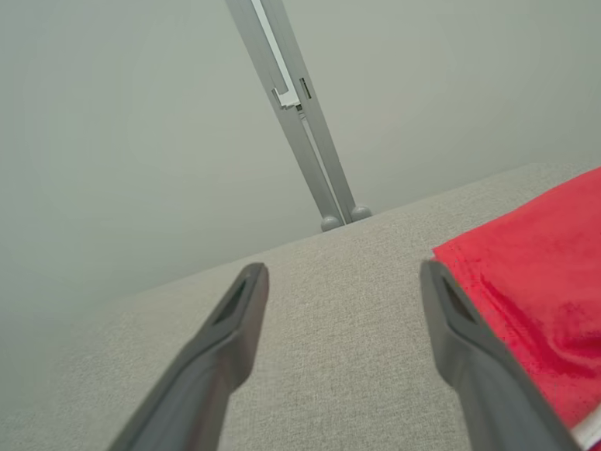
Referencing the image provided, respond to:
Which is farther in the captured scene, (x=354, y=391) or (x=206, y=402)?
(x=354, y=391)

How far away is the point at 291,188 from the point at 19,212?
0.57m

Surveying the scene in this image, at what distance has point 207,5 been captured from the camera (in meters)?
0.63

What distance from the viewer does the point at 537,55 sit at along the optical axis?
61.8 centimetres

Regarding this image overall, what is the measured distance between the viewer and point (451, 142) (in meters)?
0.70

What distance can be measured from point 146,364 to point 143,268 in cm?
53.3

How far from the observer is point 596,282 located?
18.8 cm

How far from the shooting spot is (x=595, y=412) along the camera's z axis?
0.544ft

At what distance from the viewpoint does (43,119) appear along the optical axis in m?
0.74

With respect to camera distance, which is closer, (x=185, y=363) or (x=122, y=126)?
(x=185, y=363)

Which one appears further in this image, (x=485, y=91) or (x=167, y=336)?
(x=485, y=91)

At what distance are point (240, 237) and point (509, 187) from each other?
0.56 m

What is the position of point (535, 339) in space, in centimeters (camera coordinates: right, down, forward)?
(12.7, 6.2, 19.6)

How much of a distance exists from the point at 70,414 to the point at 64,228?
1.903 ft

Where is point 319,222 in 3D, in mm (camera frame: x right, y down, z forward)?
(41, -6, 806)

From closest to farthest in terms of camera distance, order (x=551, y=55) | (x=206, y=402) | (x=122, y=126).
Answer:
(x=206, y=402), (x=551, y=55), (x=122, y=126)

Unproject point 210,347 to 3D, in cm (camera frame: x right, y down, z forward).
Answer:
(-1.9, 2.5, 8.1)

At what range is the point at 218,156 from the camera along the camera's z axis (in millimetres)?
752

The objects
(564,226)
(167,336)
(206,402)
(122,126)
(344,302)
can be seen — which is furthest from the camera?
(122,126)

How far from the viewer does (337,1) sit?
2.014 feet

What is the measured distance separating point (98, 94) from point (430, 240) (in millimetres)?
640

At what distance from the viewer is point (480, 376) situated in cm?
7.2

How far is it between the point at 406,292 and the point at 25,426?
0.40 meters
